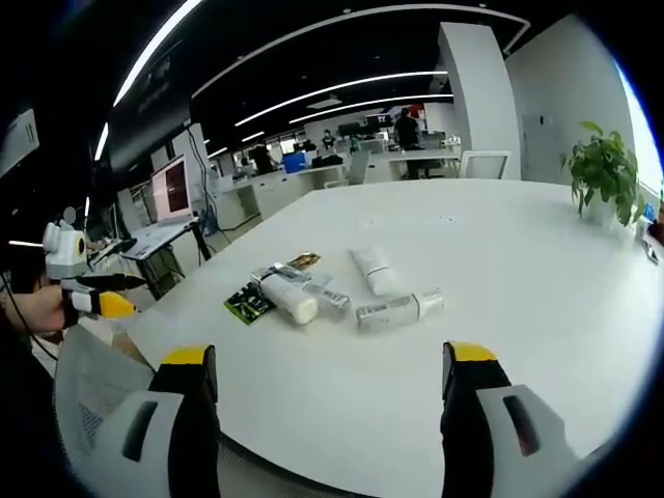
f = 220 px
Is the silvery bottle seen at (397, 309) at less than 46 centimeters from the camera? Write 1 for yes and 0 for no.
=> 1
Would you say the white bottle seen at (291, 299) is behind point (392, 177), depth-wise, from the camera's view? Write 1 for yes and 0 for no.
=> 0
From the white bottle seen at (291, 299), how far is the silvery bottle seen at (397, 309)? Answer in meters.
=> Close to 0.155 meters.
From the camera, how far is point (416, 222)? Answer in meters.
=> Approximately 0.563 meters.
